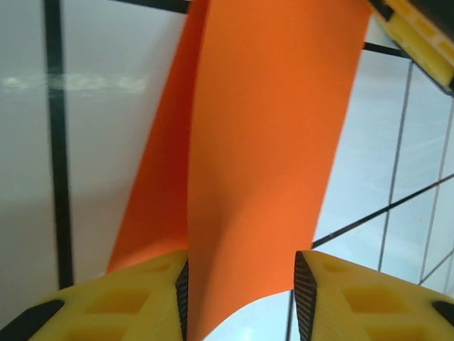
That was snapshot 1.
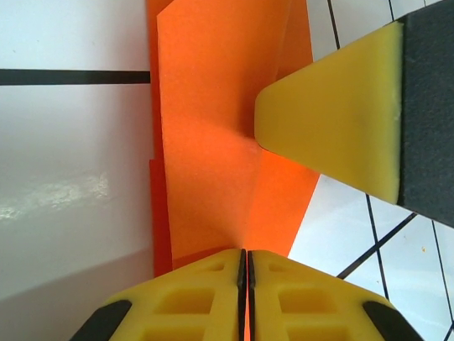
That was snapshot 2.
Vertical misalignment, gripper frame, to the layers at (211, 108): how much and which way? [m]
0.037 up

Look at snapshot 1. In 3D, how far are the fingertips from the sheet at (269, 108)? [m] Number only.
0.058

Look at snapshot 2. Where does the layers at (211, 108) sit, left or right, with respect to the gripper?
left

